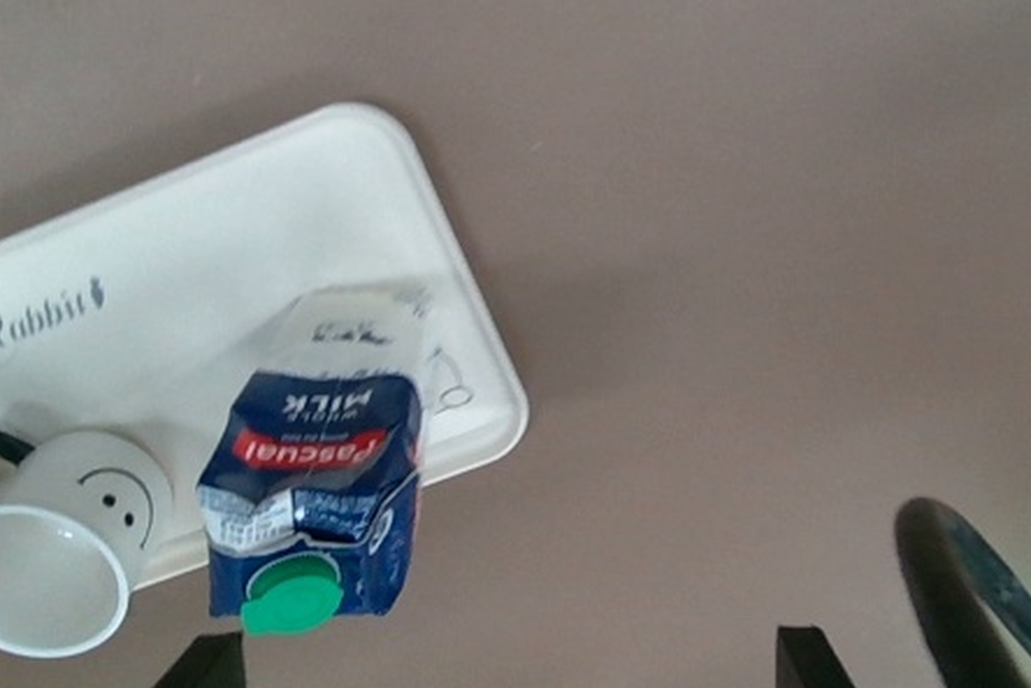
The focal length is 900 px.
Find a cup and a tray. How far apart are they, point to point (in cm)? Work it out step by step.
Cup: at (35, 568), depth ≈ 49.2 cm
Tray: at (124, 317), depth ≈ 48.8 cm
Offset across the image ≈ 14.8 cm
Depth offset = 49.2 - 48.8 = 0.4 cm
Distance = sqrt(offset across the image^2 + depth offset^2) = sqrt(14.8^2 + 0.4^2) = 14.8 cm
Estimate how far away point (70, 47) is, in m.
0.440
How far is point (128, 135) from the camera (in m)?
0.458
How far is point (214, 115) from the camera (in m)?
0.456
